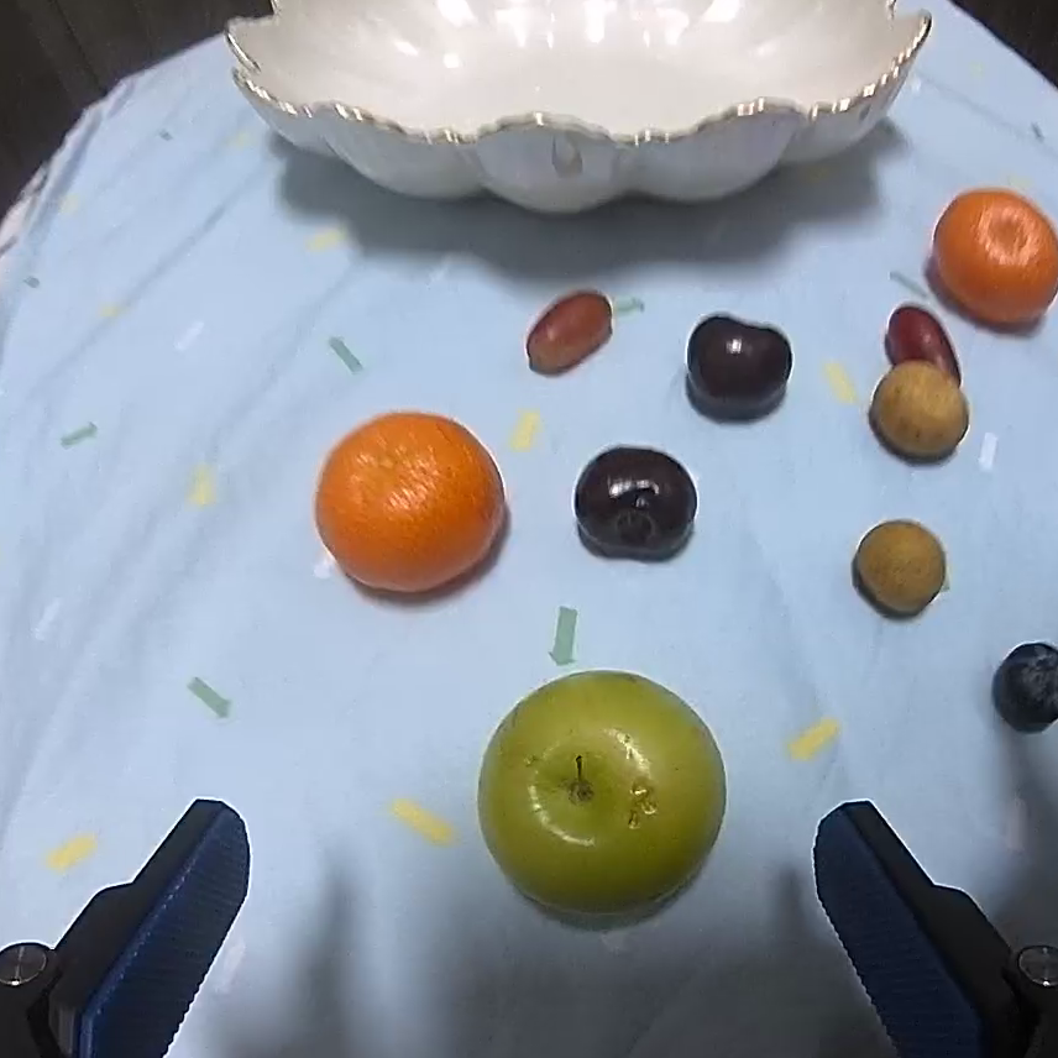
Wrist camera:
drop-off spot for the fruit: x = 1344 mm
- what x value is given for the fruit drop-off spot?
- the fruit drop-off spot is at x = 1344 mm.
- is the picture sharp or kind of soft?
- a bit soft and grainy
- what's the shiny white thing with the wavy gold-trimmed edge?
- a scalloped bowl
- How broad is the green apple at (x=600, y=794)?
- Best guess: 0.047 meters.
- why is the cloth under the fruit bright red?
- it isn't red, the cloth is light blue with little green, yellow and white marks.
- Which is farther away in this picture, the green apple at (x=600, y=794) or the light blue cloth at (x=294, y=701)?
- The light blue cloth, by depth.
